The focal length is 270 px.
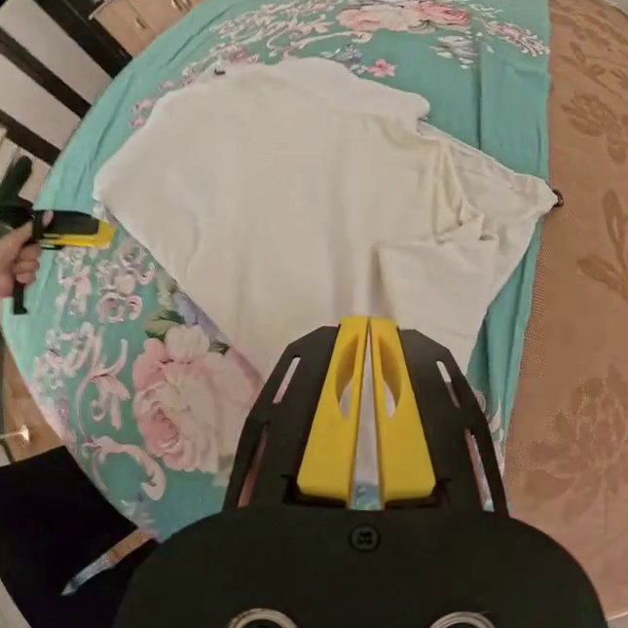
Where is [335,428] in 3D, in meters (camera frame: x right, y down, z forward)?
(0.005, 0.032, 0.072)

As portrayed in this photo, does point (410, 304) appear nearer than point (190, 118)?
Yes

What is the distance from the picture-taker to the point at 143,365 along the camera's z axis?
285mm

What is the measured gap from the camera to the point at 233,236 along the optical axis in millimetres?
276

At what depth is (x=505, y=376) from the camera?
0.184m

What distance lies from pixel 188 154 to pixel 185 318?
222mm

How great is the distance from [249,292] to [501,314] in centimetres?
22.9

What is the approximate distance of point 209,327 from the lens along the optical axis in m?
0.268

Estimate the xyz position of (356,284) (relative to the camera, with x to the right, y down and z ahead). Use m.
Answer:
(0.036, -0.025, 0.229)

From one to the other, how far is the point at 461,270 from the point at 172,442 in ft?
1.064

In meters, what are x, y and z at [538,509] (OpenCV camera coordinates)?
(0.195, 0.179, 0.148)

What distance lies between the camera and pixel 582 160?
18.8 centimetres

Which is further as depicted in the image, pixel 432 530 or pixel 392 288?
pixel 392 288

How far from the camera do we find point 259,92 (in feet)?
1.067

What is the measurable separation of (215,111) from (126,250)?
0.234 m

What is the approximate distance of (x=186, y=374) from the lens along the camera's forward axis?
10.40 inches

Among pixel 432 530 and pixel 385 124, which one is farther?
pixel 385 124

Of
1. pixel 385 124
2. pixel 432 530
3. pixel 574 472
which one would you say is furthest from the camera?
pixel 385 124

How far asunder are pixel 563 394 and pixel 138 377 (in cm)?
43.9

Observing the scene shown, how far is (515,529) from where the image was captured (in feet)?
0.115

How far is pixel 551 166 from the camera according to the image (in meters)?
0.199

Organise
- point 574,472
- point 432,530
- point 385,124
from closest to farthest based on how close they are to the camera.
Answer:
1. point 432,530
2. point 574,472
3. point 385,124

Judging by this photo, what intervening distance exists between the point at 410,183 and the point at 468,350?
0.164 m
